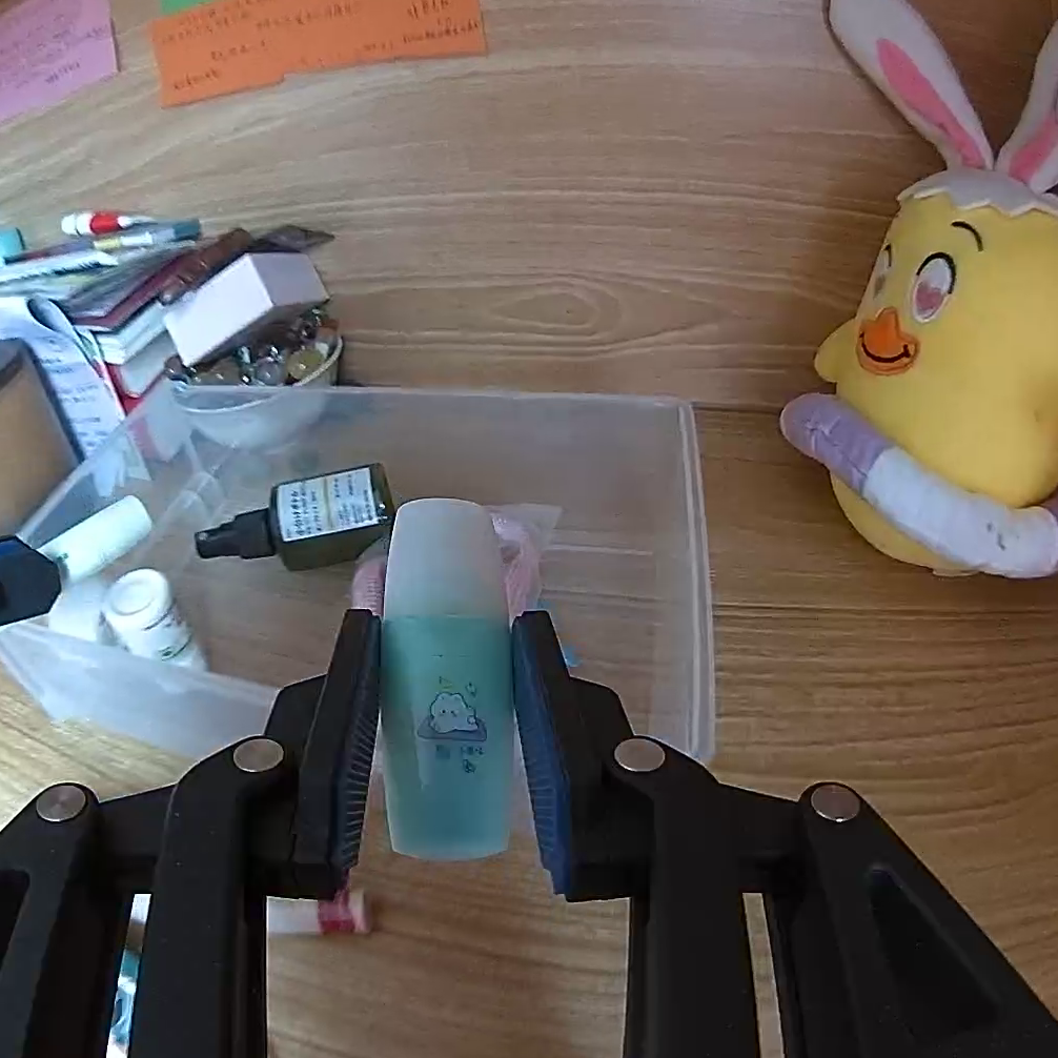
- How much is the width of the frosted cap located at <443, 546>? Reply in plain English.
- The frosted cap located at <443, 546> measures 0.022 metres across.
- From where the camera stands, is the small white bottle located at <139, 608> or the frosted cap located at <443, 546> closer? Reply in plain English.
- The small white bottle located at <139, 608> and the frosted cap located at <443, 546> differ in depth, and the closer of them is the frosted cap.
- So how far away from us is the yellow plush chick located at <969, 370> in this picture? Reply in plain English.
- From the lens, the yellow plush chick located at <969, 370> is about 0.177 metres away.
